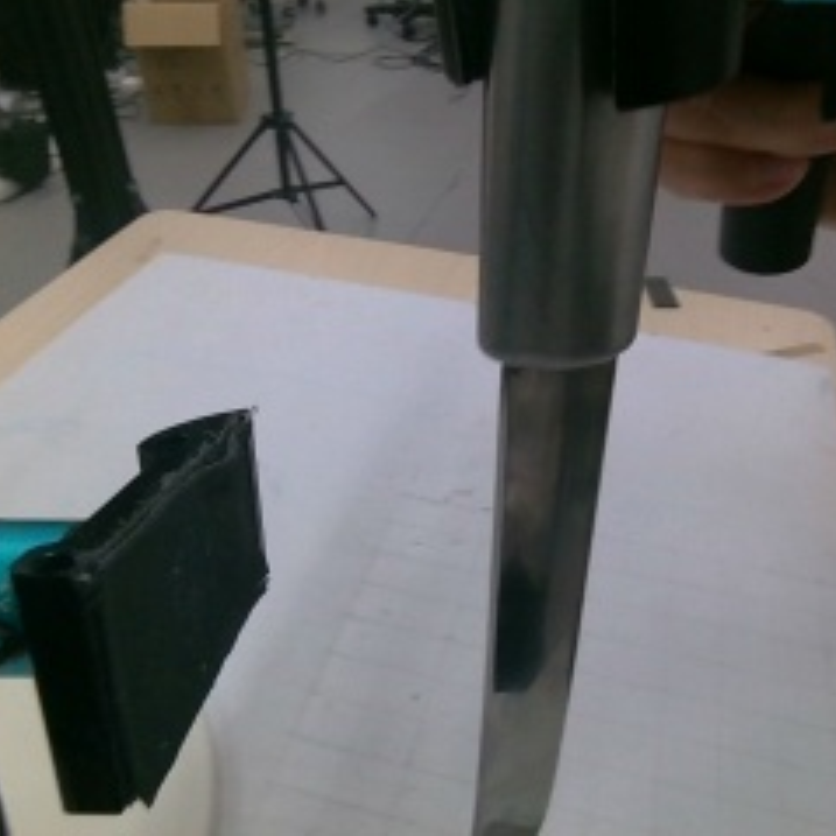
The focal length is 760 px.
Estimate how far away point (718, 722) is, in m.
0.315
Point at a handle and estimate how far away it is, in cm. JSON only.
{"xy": [792, 40], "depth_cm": 15.2}
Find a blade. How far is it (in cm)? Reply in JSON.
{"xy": [554, 400], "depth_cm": 8.9}
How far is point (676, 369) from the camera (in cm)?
51.3
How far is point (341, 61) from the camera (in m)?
3.223
